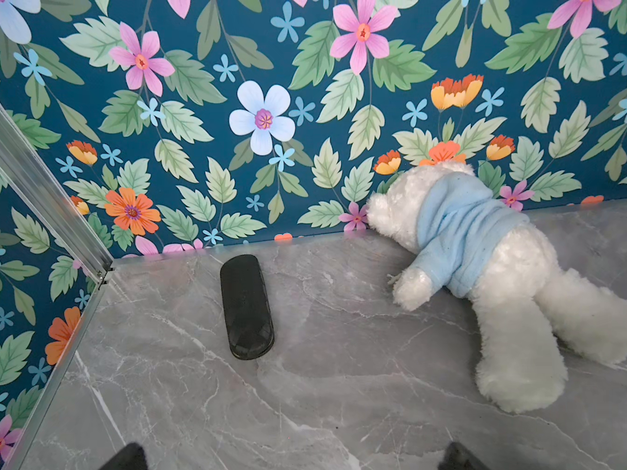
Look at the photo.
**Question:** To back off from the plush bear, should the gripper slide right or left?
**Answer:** left

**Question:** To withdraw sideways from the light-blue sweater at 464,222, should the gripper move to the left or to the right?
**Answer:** left

